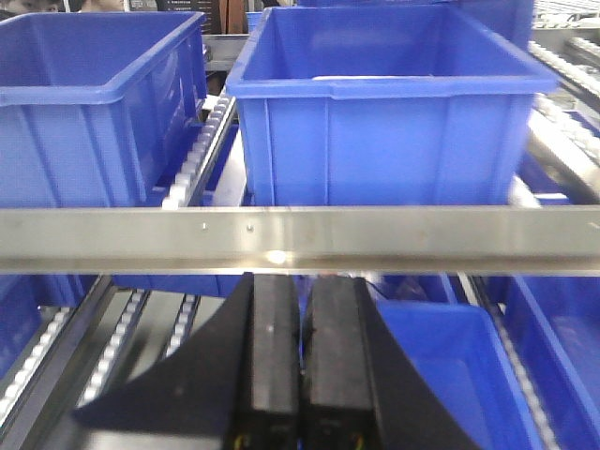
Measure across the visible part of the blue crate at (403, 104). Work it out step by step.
Physical size ≈ 31.7 cm
Edges: (238, 105), (531, 104)
Size in pixels = sqrt((531 - 238)^2 + (105 - 104)^2) = 293 px
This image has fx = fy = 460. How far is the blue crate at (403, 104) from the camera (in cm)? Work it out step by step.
Distance from the camera = focal length * physical size / size in pixels = 460 * 31.7 / 293 = 49.8 cm
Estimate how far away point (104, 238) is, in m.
0.588
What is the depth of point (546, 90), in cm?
48.3
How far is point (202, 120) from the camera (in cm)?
93.4
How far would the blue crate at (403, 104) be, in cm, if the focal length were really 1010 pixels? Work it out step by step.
Distance from the camera = focal length * physical size / size in pixels = 1010 * 31.7 / 293 = 109.3 cm
